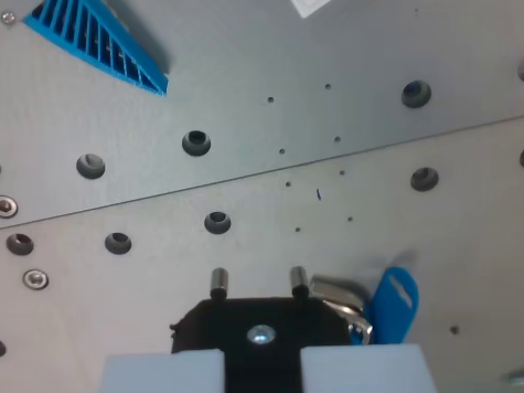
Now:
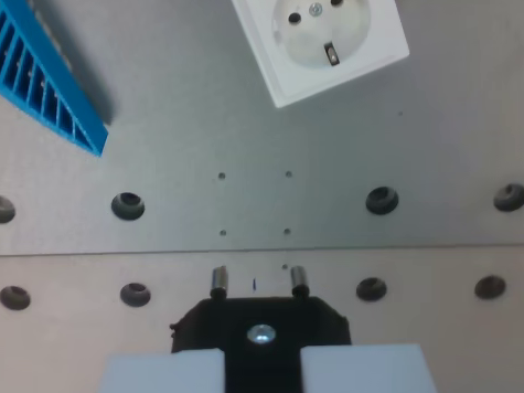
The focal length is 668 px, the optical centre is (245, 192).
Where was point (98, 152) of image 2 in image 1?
[163, 93]
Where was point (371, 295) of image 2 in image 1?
[424, 186]
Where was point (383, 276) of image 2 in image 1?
[433, 165]
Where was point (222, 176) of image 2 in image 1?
[271, 99]
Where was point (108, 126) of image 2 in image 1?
[167, 74]
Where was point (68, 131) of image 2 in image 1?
[136, 79]
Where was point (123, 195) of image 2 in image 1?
[190, 134]
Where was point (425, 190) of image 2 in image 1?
[453, 76]
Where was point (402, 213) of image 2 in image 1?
[436, 103]
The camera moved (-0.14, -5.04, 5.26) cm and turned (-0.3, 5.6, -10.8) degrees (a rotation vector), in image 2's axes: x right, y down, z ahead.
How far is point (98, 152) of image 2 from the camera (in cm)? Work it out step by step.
Match in image 1: (163, 93)
Lens distortion: small
With the camera's turn undone = (163, 93) rotated by (0.3, -5.6, 10.8) degrees = (117, 68)
Shift in y = 68 - 152 = -84 px
Pixels from centre = 68 - 192 = -124 px
Depth = (focal length × move down - pixels from centre × move ahead) / shift = (668 × (-5.04) - (-124) × 5.26) / (-84) = (-3366.72 - (-652.24)) / (-84) = -2714.48 / (-84) = 32.3 cm
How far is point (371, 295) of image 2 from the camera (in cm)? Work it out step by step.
Match in image 1: (424, 186)
Lens distortion: small
With the camera's turn undone = (424, 186) rotated by (0.3, -5.6, 10.8) degrees = (354, 210)
Shift in y = 210 - 295 = -85 px
Pixels from centre = 210 - 192 = 18 px
Depth = (focal length × move down - pixels from centre × move ahead) / shift = (668 × (-5.04) - 18 × 5.26) / (-85) = (-3366.72 - 94.68) / (-85) = -3461.4 / (-85) = 40.7 cm
